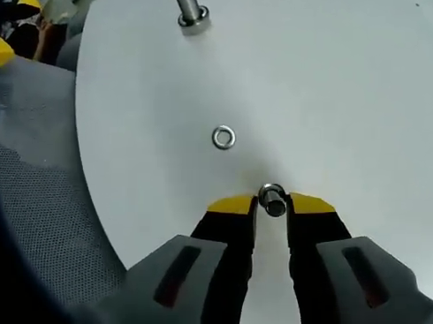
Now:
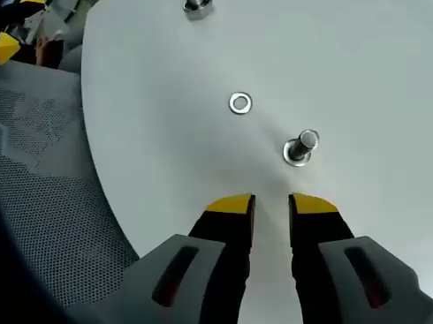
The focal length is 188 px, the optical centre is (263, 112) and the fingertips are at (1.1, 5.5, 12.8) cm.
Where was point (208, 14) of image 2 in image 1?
[205, 30]
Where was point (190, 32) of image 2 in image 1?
[184, 48]
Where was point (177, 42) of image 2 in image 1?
[169, 59]
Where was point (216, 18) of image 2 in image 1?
[212, 34]
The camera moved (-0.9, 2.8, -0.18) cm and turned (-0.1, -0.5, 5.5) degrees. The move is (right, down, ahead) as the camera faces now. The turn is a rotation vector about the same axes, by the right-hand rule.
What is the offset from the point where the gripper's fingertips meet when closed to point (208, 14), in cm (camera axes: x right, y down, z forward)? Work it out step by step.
Same point in image 1: (205, 30)
Lens distortion: too large to triangulate
Depth: about 18.9 cm
Right of the camera: about -6.3 cm
Down from the camera: about -11.4 cm
Offset = (right, down, depth) - fingertips = (-6.3, -11.4, 18.9) - (1.1, 5.5, 12.8) = (-7.4, -16.9, 6.1) cm
Between the fingers? no
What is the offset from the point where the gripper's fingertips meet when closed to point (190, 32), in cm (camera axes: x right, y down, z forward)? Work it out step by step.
Same point in image 1: (184, 48)
Lens distortion: too large to triangulate
Depth: about 18.1 cm
Right of the camera: about -8.0 cm
Down from the camera: about -8.9 cm
Offset = (right, down, depth) - fingertips = (-8.0, -8.9, 18.1) - (1.1, 5.5, 12.8) = (-9.1, -14.4, 5.3) cm
Between the fingers? no
